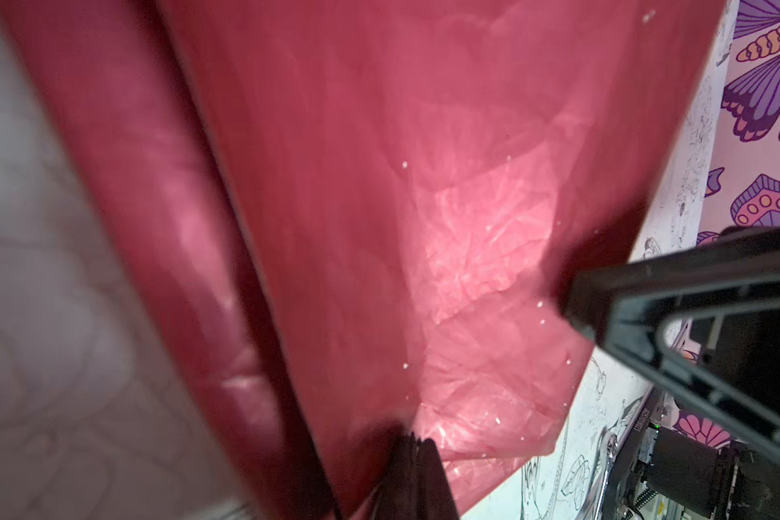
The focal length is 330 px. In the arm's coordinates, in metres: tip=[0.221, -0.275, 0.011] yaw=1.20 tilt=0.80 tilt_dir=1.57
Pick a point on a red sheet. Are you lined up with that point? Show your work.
Red sheet: pixel (442, 128)
Spot straight below the gripper: (408, 457)
Offset right in the picture ≈ -0.006 m, after correcting for the viewing angle (in raw pixels, the point is right of the landing spot)
Offset up in the picture ≈ 0.080 m
Picture right, in the arm's axes = (cos(yaw), sin(yaw)) = (cos(1.20), sin(1.20)) = (0.362, 0.932)
Picture up, in the arm's axes = (-sin(yaw), cos(yaw)) = (-0.932, 0.362)
Move = offset right * picture right + offset up * picture up = -0.006 * (0.362, 0.932) + 0.080 * (-0.932, 0.362) = (-0.077, 0.023) m
Goal = tip + move = (0.221, -0.275) + (-0.077, 0.023) = (0.144, -0.252) m
Length of the move = sqrt((-0.077)^2 + 0.023^2) = 0.080 m
Lined up (within 0.02 m)? 0.080 >= 0.02, so no
